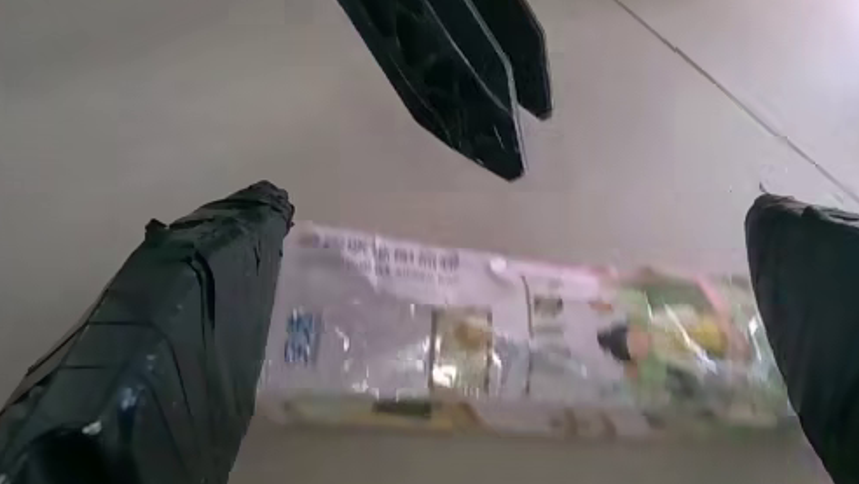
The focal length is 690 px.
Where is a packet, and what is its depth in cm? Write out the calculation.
Position in the image: (522, 348)
Edge pixels: (522, 434), (542, 262)
Size in pixels = √((542 − 522)² + (434 − 262)²) = 173 px
Real size ≈ 5.9 cm
Depth = focal length × real size ÷ size in pixels = 690 × 5.9 ÷ 173 = 23.5 cm
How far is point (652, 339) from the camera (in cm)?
23.2
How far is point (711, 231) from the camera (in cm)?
31.3
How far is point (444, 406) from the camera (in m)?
0.222
